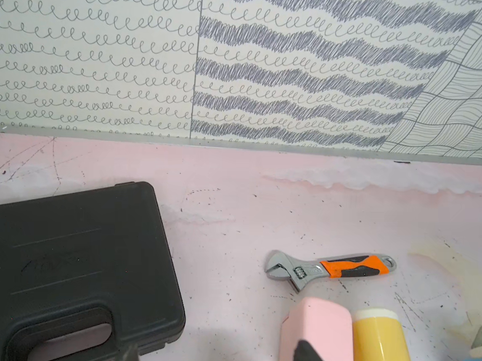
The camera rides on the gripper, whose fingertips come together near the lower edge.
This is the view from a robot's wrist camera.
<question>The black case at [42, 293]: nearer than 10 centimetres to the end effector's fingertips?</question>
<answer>nope</answer>
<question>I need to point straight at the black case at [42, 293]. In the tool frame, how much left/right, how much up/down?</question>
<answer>left by 17.1 centimetres and down by 11.6 centimetres</answer>
